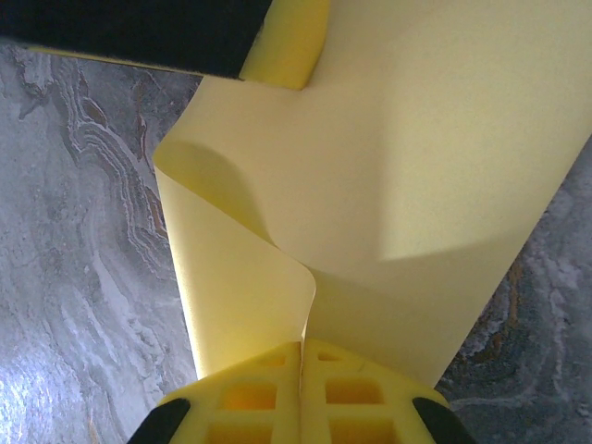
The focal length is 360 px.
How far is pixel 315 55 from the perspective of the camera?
3.63 inches

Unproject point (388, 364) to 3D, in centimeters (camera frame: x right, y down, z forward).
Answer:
(2.2, 3.4, 8.7)

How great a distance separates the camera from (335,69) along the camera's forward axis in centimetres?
9.4

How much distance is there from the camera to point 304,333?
3.71 inches

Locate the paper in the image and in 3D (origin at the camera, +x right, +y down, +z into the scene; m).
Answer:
[416, 166], at (0.028, -0.013, 0.085)

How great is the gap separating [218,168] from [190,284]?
0.118 feet

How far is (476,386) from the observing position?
81mm

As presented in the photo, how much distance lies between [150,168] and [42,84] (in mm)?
69

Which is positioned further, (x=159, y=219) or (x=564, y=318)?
(x=159, y=219)

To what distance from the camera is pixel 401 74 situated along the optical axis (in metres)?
0.087

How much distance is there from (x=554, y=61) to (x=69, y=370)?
17.2cm

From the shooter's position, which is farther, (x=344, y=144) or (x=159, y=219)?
(x=159, y=219)

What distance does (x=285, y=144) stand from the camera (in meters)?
0.099

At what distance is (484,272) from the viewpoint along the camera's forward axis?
3.16 inches

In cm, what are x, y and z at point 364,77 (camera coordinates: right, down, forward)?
(1.7, -3.7, 9.1)

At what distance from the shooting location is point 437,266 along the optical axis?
0.083 metres

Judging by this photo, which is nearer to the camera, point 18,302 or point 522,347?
point 522,347

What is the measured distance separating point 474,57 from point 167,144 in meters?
0.089
